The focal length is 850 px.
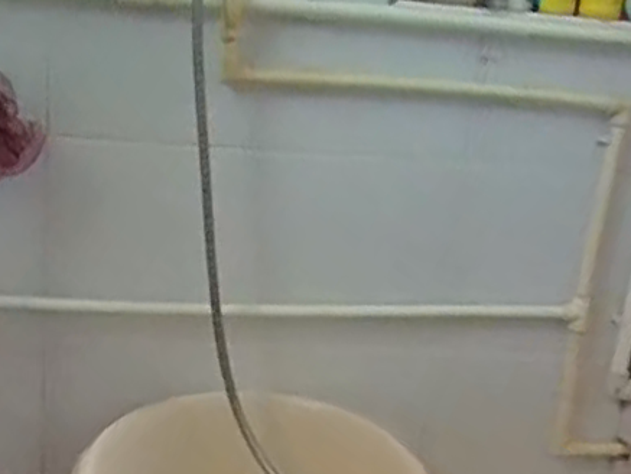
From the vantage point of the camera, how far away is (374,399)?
1345 millimetres

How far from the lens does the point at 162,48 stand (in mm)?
1002

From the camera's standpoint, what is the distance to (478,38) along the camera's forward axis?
1.139 m

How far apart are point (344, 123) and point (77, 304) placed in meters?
0.514

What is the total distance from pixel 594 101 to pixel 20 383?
90.6 cm

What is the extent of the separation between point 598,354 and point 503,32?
1.678 feet

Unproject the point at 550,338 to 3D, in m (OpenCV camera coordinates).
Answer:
(0.353, 0.153, 1.291)

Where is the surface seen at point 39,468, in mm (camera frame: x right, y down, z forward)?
(-408, 343, 1236)

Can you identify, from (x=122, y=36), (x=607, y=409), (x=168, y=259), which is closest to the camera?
(x=122, y=36)

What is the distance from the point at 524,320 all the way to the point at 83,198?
665mm

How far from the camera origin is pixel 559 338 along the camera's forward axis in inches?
50.81

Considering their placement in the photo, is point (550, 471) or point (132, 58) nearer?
point (132, 58)

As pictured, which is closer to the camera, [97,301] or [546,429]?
[97,301]

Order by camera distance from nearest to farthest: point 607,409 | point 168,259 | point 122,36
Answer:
1. point 122,36
2. point 168,259
3. point 607,409

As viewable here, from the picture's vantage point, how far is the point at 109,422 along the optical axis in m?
1.233

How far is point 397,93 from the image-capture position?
4.170 feet

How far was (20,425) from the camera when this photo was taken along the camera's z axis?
4.020ft

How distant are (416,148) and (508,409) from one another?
439mm

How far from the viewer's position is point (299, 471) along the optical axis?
3.970ft

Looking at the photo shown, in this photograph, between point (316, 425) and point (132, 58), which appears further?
point (316, 425)

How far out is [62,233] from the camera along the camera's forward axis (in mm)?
1146

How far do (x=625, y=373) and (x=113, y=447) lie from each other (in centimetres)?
78.6

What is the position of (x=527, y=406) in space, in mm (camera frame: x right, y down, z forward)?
(336, 269, 1358)
